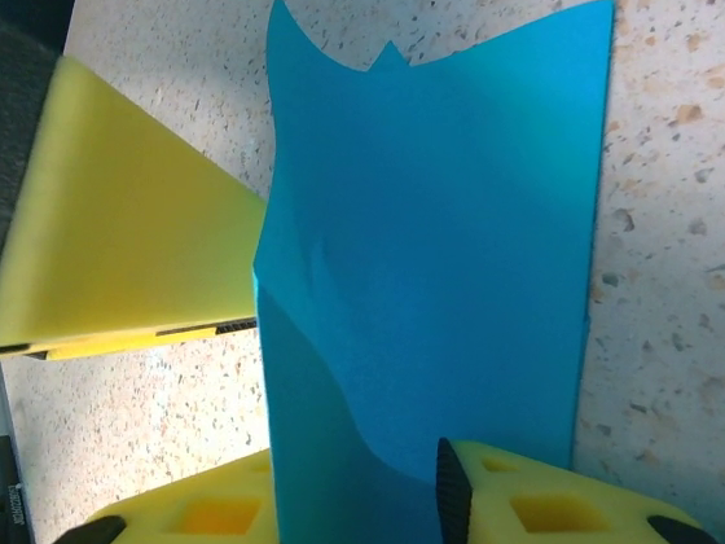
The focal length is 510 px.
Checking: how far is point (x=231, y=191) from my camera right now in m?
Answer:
0.07
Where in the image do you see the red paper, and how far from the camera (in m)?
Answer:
Red paper not found
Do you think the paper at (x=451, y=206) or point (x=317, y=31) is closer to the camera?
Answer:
paper at (x=451, y=206)
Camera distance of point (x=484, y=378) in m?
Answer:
0.10
